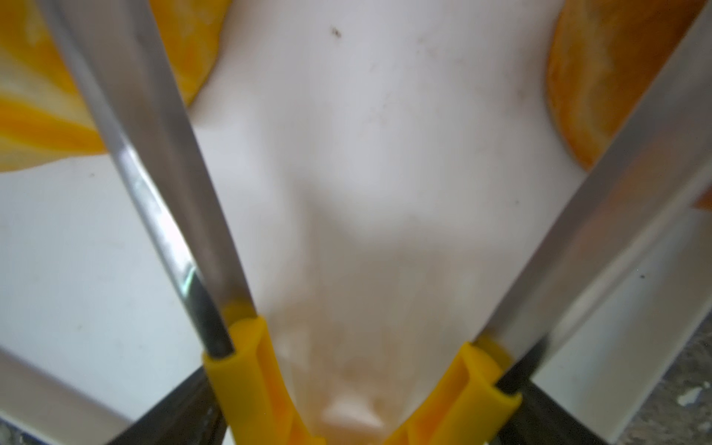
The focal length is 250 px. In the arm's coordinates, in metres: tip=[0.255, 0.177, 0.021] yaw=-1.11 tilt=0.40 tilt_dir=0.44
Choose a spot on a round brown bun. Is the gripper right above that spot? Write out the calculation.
Round brown bun: at (616, 39)
Spot straight below the gripper: (356, 348)
Gap right in the picture ≈ 0.069 m
Gap up in the picture ≈ 0.099 m
Picture right, in the arm's axes = (cos(yaw), sin(yaw)) = (cos(-1.11), sin(-1.11)) = (0.445, -0.896)
Picture up, in the arm's axes = (-sin(yaw), cos(yaw)) = (0.896, 0.445)
Move = gap right × picture right + gap up × picture up = 0.069 × (0.445, -0.896) + 0.099 × (0.896, 0.445) = (0.119, -0.018) m
Target = tip + move = (0.255, 0.177) + (0.119, -0.018) = (0.374, 0.159) m
Distance to move = √(0.119² + (-0.018)²) = 0.120 m
Lined up (within 0.02 m)? 0.120 ≥ 0.02, so no
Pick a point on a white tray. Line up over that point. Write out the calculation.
White tray: at (396, 177)
Spot straight below the gripper: (356, 348)
Gap right in the picture ≈ 0.015 m
Gap up in the picture ≈ 0.066 m
Picture right, in the arm's axes = (cos(yaw), sin(yaw)) = (cos(-1.11), sin(-1.11)) = (0.445, -0.896)
Picture up, in the arm's axes = (-sin(yaw), cos(yaw)) = (0.896, 0.445)
Move = gap right × picture right + gap up × picture up = 0.015 × (0.445, -0.896) + 0.066 × (0.896, 0.445) = (0.066, 0.016) m
Target = tip + move = (0.255, 0.177) + (0.066, 0.016) = (0.321, 0.193) m
Distance to move = √(0.066² + 0.016²) = 0.068 m
Lined up already (within 0.02 m)? 0.068 ≥ 0.02, so no
